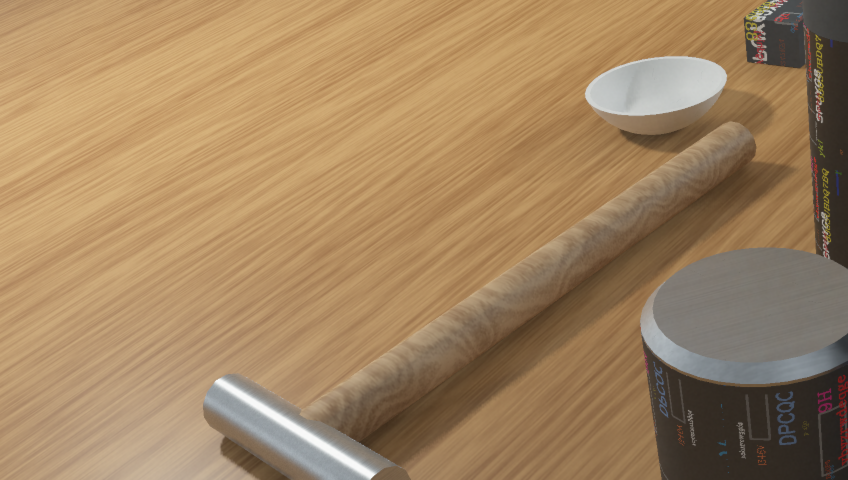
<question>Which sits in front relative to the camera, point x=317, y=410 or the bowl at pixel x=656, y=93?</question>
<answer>I'd say point x=317, y=410.</answer>
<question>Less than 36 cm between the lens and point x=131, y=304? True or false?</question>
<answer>false</answer>
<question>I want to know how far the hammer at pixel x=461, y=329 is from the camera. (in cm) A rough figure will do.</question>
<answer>The camera is 55 cm from the hammer at pixel x=461, y=329.</answer>
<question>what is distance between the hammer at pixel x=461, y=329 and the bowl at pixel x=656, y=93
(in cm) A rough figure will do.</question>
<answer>It comes to 28 cm.</answer>
